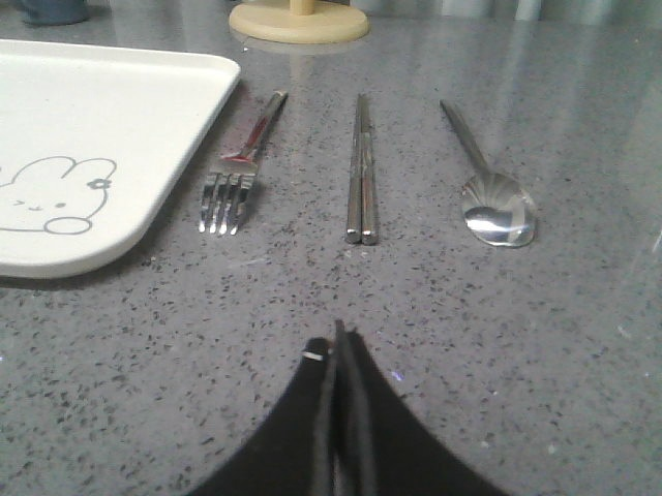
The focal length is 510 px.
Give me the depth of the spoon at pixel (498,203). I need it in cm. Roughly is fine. From where the picture was taken, the spoon at pixel (498,203) is about 27 cm away.
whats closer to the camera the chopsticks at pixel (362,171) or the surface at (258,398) In the comparison between the chopsticks at pixel (362,171) and the surface at (258,398), the closer to the camera is the surface at (258,398).
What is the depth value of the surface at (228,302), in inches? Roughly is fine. Along the camera's viewing axis, the surface at (228,302) is 8 in out.
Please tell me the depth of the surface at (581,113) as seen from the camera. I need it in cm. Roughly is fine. The estimated depth of the surface at (581,113) from the camera is 38 cm.
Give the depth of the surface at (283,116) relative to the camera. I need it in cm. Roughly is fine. The estimated depth of the surface at (283,116) from the camera is 35 cm.
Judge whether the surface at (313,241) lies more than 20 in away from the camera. no
